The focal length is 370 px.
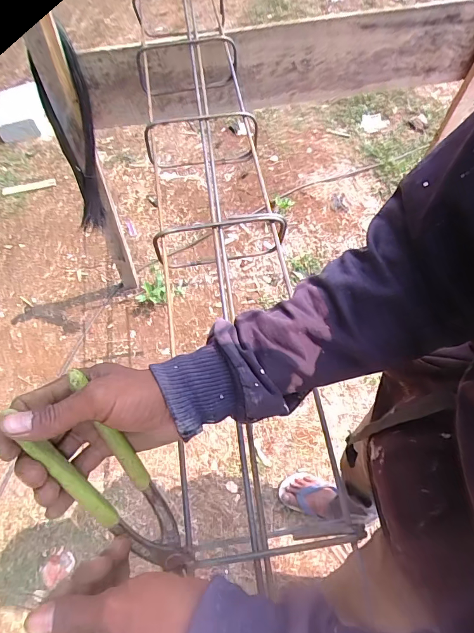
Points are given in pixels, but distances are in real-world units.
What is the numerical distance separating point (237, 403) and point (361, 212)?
1549 millimetres

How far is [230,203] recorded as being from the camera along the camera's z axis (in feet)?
5.71

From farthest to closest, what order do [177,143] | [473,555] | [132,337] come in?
[177,143], [132,337], [473,555]

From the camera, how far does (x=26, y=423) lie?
239 mm

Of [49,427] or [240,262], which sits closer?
[49,427]

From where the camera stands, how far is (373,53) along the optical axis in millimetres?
823

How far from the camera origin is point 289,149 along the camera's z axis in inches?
71.51

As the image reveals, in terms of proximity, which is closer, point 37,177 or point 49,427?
point 49,427

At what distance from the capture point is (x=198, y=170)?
1.81 m

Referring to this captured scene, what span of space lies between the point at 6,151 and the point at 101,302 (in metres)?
1.28

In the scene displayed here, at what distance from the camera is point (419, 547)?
1.126ft

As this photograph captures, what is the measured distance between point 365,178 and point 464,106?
79.9 cm

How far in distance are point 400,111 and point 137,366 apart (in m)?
1.96

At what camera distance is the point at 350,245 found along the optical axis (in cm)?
158.1

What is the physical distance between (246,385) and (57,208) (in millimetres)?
1798

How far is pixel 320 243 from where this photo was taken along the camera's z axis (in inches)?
62.16

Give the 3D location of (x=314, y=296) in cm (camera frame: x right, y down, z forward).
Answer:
(6.2, -1.6, 29.7)

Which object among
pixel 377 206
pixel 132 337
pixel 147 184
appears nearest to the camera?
pixel 132 337

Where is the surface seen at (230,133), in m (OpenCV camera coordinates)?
(-0.031, -0.943, 1.931)

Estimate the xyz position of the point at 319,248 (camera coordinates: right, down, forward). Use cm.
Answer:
(34.4, -28.6, 157.0)

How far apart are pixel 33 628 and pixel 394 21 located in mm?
1082

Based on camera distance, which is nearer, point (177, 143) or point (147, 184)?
point (147, 184)

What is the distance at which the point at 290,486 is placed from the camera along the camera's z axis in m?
1.14
